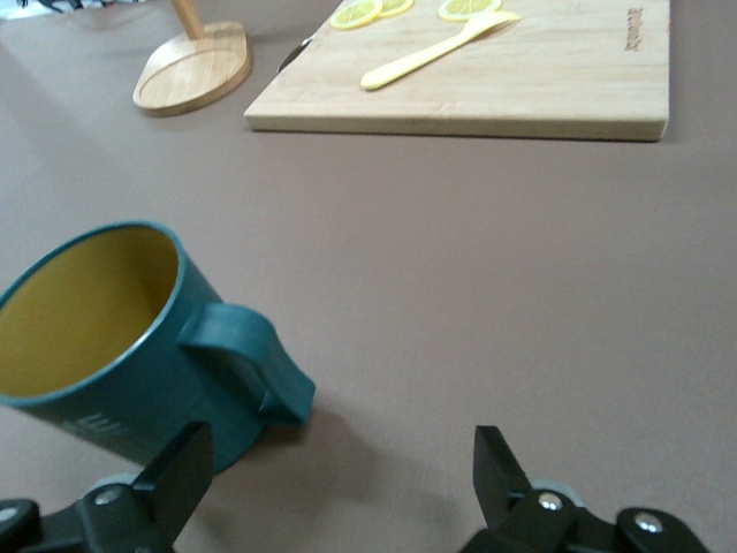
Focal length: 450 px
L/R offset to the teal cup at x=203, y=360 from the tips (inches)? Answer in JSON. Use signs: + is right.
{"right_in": -2.0}
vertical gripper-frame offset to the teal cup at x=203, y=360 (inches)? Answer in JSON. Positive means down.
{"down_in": -1.3}
